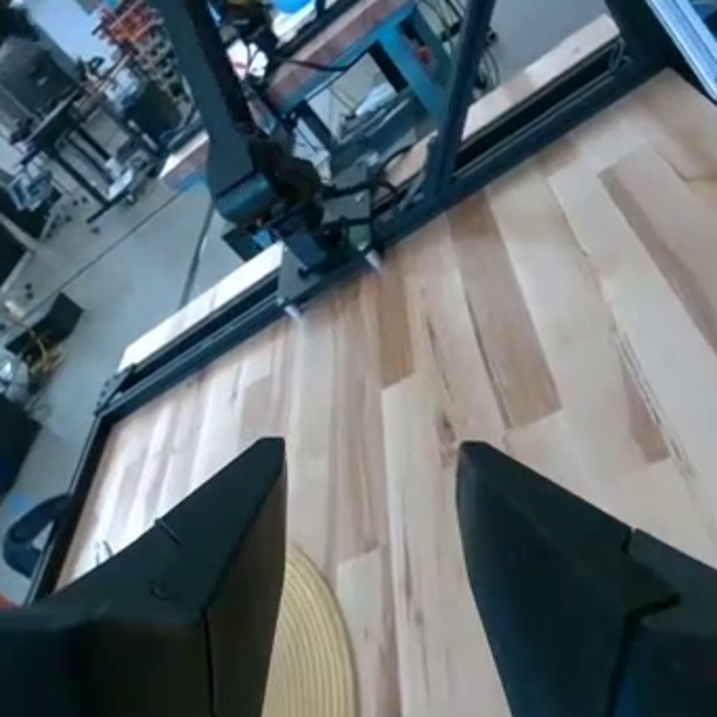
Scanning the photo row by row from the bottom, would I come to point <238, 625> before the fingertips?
Yes.
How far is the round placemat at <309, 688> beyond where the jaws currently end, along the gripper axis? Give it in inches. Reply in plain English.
Along the tool axis, the round placemat at <309, 688> sits beyond the tool tip by 8.8 inches.
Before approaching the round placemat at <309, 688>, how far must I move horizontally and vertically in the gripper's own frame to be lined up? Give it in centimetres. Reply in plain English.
In the gripper frame, pointing the fingers straight at the round placemat at <309, 688> calls for a shift of 1.8 centimetres left and 27.6 centimetres down.
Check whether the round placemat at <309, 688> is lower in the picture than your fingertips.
Yes.
